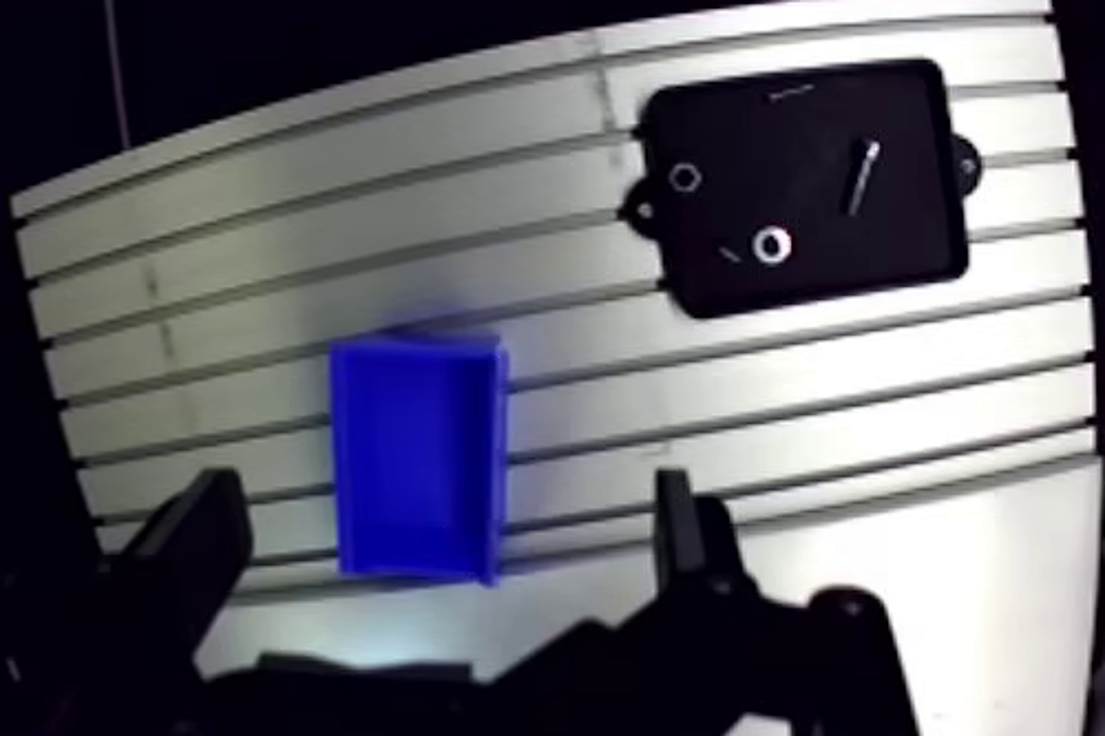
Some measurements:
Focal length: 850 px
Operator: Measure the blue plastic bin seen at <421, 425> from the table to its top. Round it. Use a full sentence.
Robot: The blue plastic bin seen at <421, 425> rises 7 centimeters from the table.
